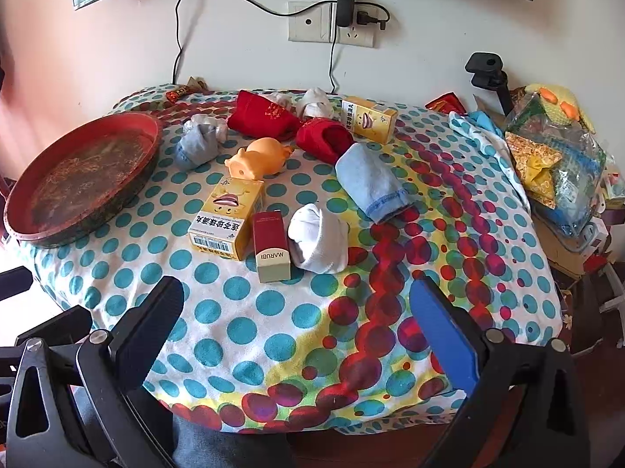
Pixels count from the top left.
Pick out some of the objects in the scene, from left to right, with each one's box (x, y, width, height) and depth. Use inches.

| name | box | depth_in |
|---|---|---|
| light blue sock | [175, 124, 44, 48] | 13.1 |
| white sock | [183, 114, 45, 29] | 14.9 |
| yellow medicine box | [188, 177, 76, 83] | 9.4 |
| orange toy pig | [225, 137, 69, 43] | 12.1 |
| red sock | [228, 90, 74, 51] | 15.0 |
| dark red small box | [253, 211, 38, 72] | 8.6 |
| white sock | [259, 92, 34, 19] | 17.1 |
| white wall socket | [288, 2, 45, 40] | 17.1 |
| white sock | [288, 204, 61, 70] | 8.5 |
| red sock | [296, 118, 59, 48] | 13.0 |
| white sock | [296, 88, 38, 31] | 15.4 |
| light blue sock | [335, 142, 78, 81] | 11.1 |
| white wall socket | [337, 5, 44, 43] | 17.1 |
| yellow medicine box | [341, 97, 56, 47] | 15.1 |

